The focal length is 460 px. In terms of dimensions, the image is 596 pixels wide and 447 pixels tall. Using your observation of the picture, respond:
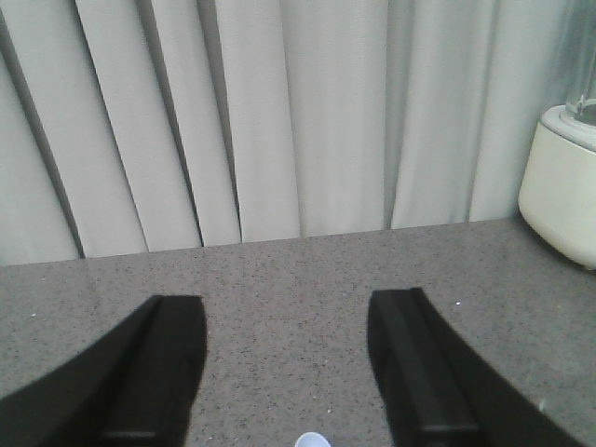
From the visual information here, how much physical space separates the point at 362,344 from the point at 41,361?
1.199 ft

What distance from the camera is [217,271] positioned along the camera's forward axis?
653 mm

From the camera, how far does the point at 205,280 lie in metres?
0.64

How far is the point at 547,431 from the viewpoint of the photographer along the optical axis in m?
0.07

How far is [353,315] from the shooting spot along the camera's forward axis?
22.08 inches

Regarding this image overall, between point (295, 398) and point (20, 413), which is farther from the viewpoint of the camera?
point (295, 398)

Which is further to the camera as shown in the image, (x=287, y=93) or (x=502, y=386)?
(x=287, y=93)

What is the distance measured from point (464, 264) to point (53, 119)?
580 mm

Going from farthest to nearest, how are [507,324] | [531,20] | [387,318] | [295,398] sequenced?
[531,20] → [507,324] → [295,398] → [387,318]

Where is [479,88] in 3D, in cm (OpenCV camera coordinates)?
(27.2, -16.3, 65.3)

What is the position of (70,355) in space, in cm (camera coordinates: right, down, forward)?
(-24.9, 17.4, 53.3)

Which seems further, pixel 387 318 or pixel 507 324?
pixel 507 324

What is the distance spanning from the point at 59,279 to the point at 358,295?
0.42 m

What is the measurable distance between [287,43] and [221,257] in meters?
0.32

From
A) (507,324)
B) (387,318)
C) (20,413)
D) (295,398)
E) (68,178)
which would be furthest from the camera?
(68,178)

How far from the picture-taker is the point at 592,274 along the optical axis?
598mm

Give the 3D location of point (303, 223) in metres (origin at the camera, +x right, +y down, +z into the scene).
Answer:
(0.026, 0.032, 0.727)

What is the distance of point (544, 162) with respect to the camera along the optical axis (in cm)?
61.3

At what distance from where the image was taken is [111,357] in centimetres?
8.0

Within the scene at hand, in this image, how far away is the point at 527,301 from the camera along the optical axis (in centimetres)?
56.4

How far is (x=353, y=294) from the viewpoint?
594mm

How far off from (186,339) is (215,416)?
40.7cm

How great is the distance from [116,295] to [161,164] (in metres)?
0.19
